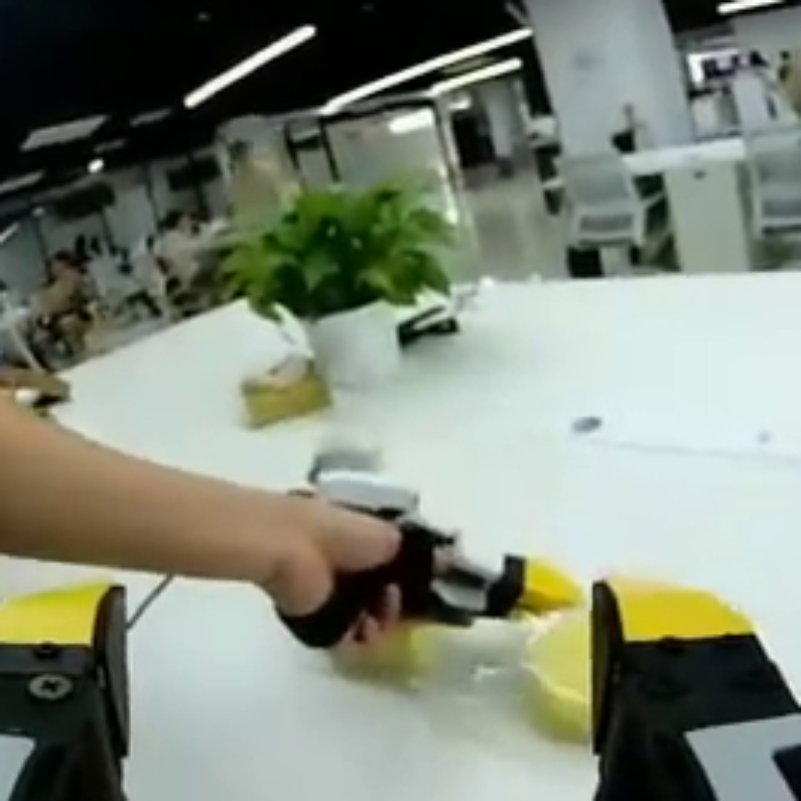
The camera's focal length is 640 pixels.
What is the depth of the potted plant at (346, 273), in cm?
99.5
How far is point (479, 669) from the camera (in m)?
0.379
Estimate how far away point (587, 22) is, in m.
5.167
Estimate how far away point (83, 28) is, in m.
3.954
